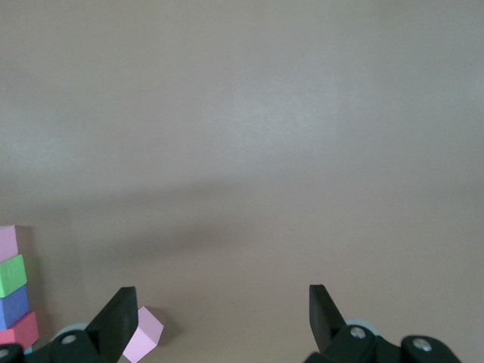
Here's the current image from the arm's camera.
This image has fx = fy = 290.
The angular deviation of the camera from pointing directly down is 7°.
